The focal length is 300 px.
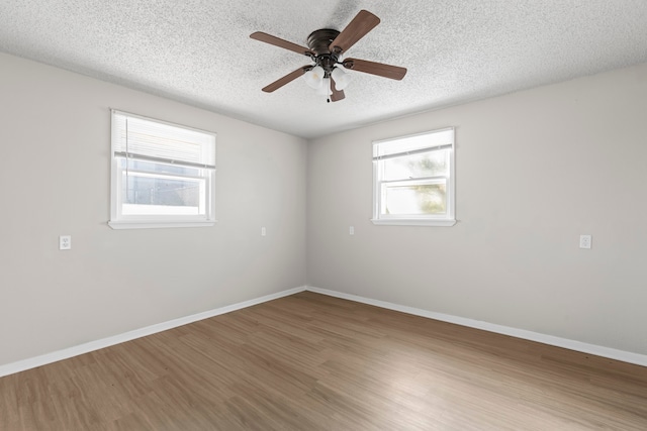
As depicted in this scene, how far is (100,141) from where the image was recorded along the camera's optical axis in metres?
2.87

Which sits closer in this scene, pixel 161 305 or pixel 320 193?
pixel 161 305

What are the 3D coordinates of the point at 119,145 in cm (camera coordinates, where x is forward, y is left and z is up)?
(301, 206, 71)

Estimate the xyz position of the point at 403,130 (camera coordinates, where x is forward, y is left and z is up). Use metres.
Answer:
(3.94, -1.07, 1.13)

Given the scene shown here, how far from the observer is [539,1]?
1.82m

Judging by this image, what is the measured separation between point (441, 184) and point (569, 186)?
1.24 m

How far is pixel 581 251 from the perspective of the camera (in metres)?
2.79

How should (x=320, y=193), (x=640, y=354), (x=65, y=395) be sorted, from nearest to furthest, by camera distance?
(x=65, y=395)
(x=640, y=354)
(x=320, y=193)

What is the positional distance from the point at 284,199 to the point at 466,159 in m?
2.65

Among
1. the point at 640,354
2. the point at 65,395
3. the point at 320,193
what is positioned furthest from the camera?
the point at 320,193

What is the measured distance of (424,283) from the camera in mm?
3740

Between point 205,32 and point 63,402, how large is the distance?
2.75m

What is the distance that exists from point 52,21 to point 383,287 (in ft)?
13.5

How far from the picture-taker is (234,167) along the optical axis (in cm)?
401

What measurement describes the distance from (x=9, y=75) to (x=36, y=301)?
1.88m

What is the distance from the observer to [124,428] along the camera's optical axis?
1.75 m

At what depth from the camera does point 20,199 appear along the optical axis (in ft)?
8.05

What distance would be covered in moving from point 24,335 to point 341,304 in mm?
3271

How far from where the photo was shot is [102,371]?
2385 millimetres

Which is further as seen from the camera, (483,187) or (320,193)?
(320,193)

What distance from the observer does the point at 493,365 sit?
8.15ft

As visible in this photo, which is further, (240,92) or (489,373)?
(240,92)

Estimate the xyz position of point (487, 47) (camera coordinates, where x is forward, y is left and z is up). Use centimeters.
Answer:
(231, -128, 131)
